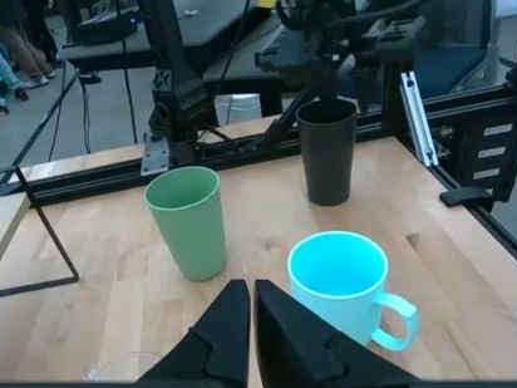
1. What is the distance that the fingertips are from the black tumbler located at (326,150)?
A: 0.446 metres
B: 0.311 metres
A
